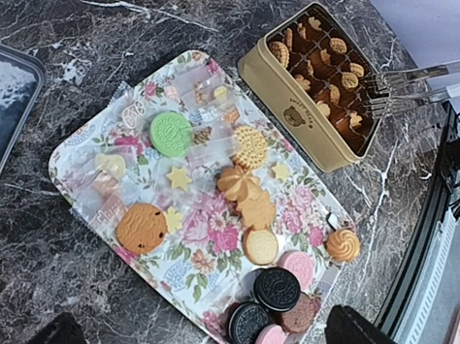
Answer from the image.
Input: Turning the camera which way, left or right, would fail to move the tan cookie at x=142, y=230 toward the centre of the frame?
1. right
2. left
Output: 1
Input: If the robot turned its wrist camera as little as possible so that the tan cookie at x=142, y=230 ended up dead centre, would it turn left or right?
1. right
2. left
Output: 2
